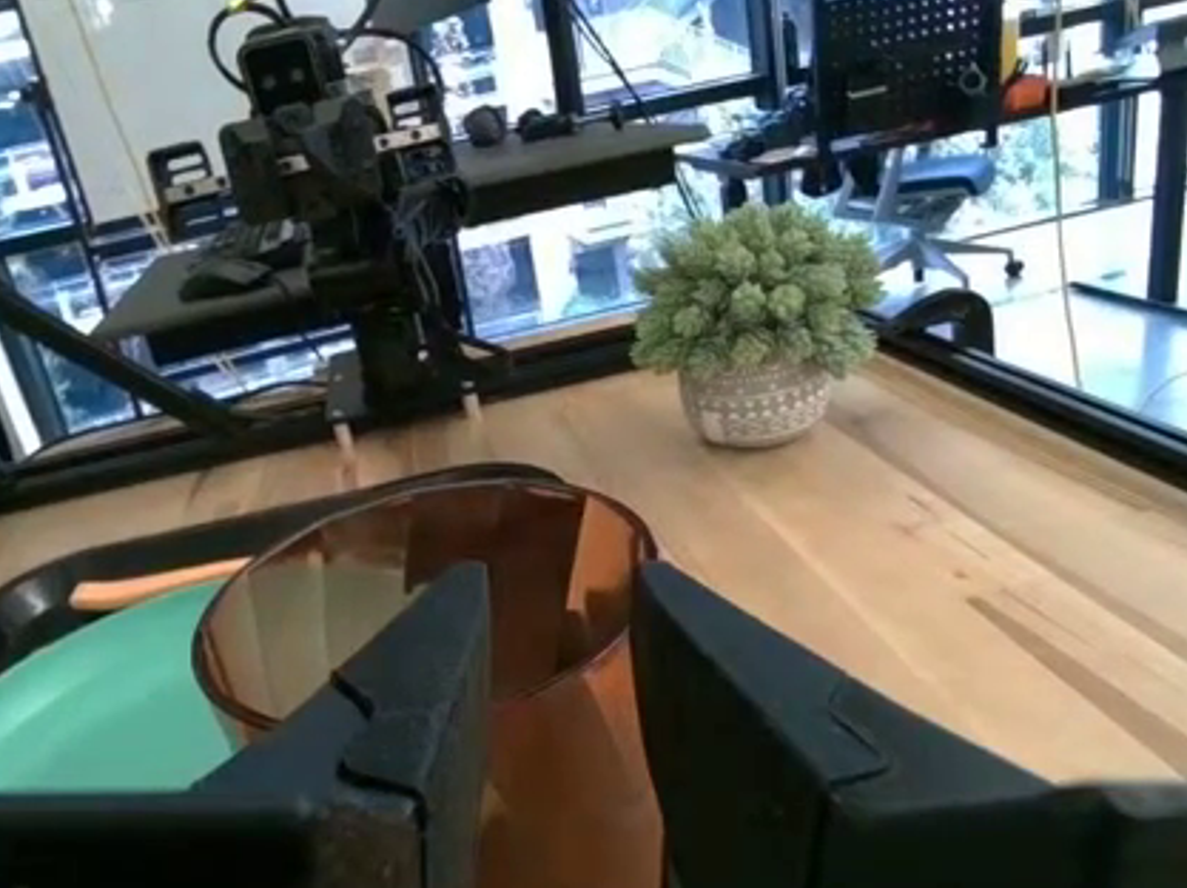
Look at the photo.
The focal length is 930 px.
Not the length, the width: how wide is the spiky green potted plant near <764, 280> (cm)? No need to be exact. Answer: 14
